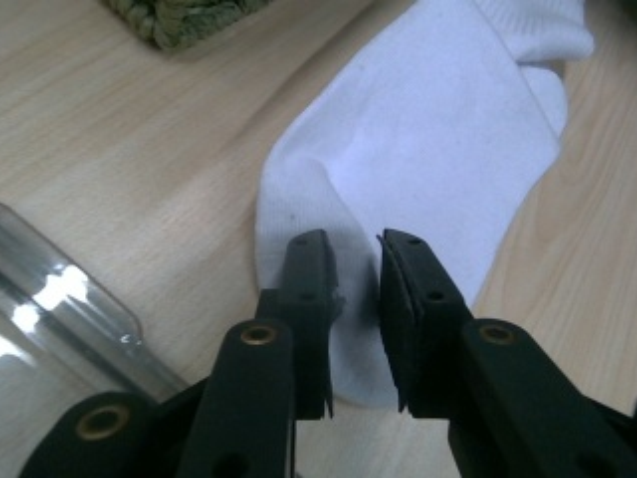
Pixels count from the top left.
Q: What distance is the sock seen at (419, 150) from the camera at?
A: Approximately 5.4 inches.
Q: What distance is the spot at pixel (54, 214) from the camera at?
A: Approximately 3.7 inches.
Q: What distance is the spot at pixel (335, 251) from the camera at?
A: Approximately 3.9 inches.
Q: What distance is the spot at pixel (411, 58) from the camera at?
A: Approximately 6.2 inches.
Q: What distance is the spot at pixel (604, 86) from the camera at?
A: Approximately 8.8 inches.
